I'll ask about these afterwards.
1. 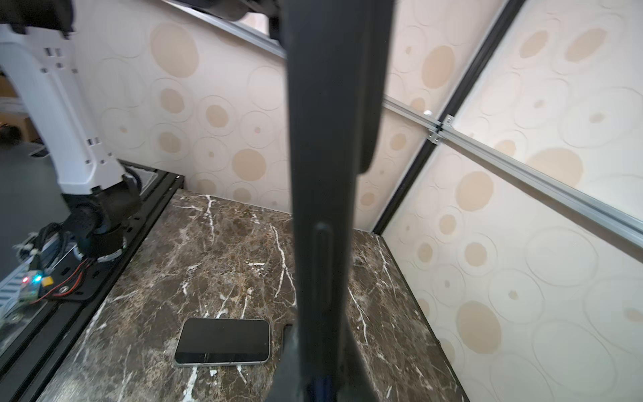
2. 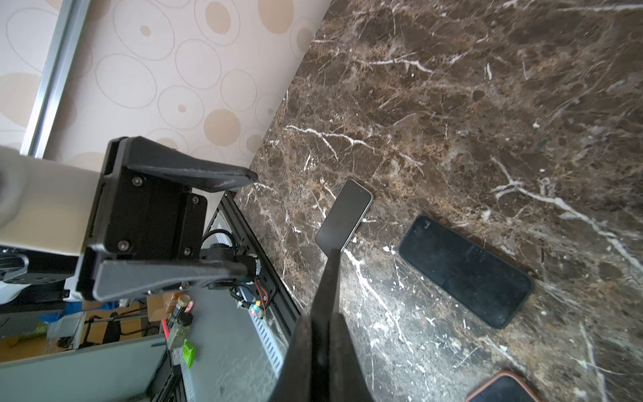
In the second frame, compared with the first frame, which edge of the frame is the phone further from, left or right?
Left
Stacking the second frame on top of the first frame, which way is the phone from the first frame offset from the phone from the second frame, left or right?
Left
